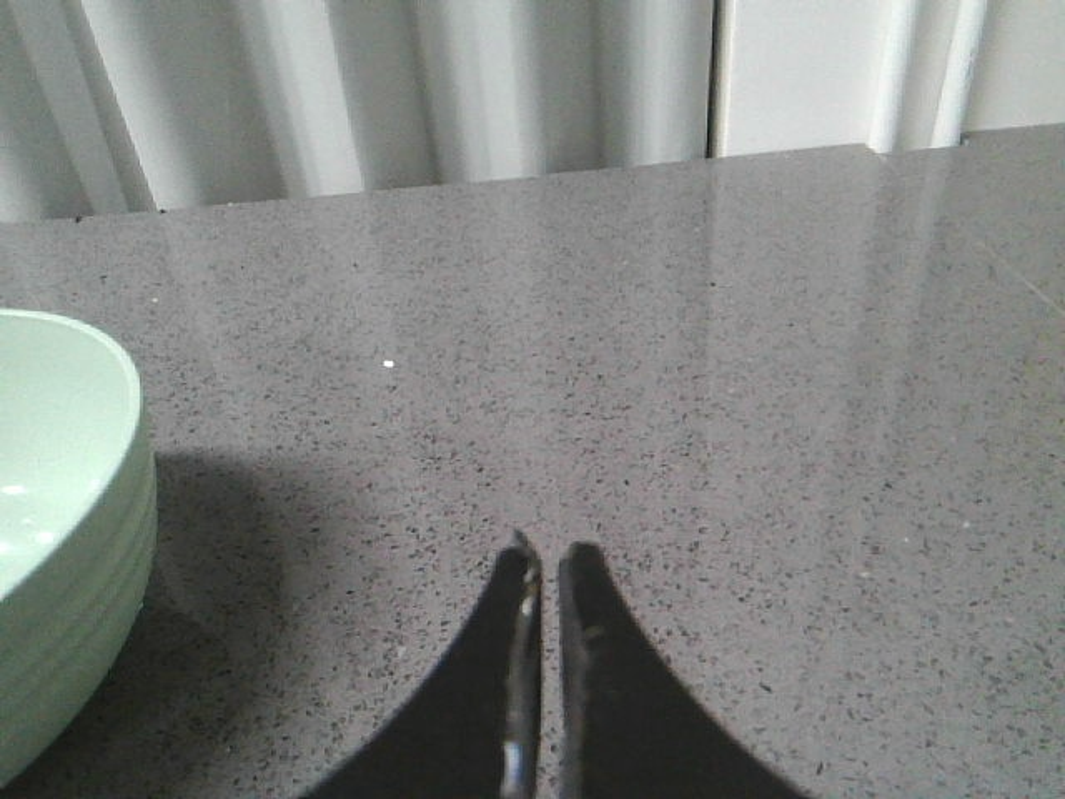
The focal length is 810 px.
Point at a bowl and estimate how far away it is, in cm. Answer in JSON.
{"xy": [75, 450], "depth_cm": 30.3}
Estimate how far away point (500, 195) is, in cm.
60.1
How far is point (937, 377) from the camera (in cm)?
37.9
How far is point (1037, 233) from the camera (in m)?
0.49
